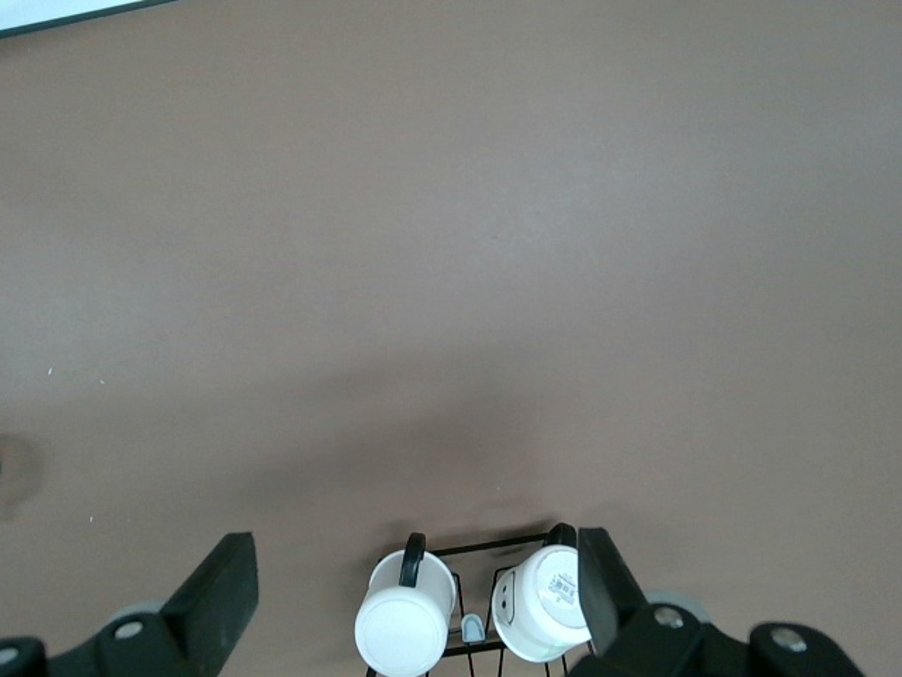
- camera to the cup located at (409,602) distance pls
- ~49.8 cm
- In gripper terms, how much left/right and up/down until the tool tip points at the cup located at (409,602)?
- Left 2.8 cm; down 21.8 cm
